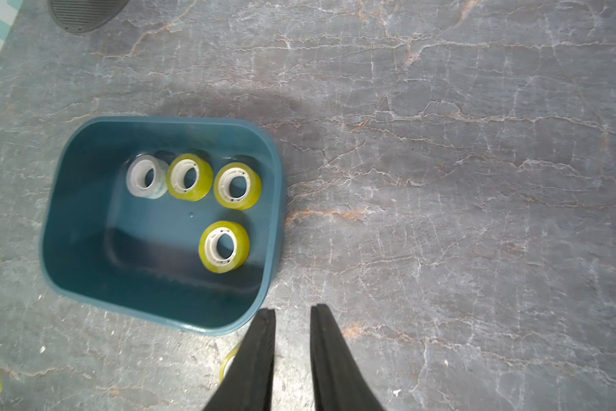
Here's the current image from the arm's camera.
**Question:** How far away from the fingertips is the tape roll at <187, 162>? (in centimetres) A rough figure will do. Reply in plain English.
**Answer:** The gap from the gripper tips to the tape roll at <187, 162> is around 23 centimetres.

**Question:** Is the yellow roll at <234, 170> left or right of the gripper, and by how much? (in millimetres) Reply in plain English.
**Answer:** Taken left-right from the claw, the yellow roll at <234, 170> is located 64 millimetres left.

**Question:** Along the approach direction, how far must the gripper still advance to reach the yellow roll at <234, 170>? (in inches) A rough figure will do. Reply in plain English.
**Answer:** In the gripper's forward direction, the gap from the tips to the yellow roll at <234, 170> measures 7 inches.

